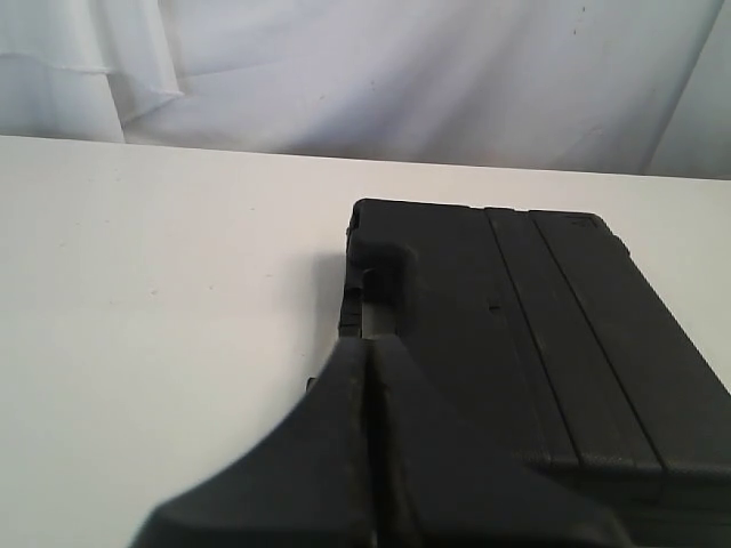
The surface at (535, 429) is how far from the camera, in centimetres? 26.9 centimetres
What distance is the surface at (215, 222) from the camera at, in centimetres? 54.0 centimetres
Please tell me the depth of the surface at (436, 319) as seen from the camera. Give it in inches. 13.3 inches
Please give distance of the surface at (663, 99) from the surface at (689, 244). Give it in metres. 0.372 metres
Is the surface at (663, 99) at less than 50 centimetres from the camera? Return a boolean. false
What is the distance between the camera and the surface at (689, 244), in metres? 0.553 metres
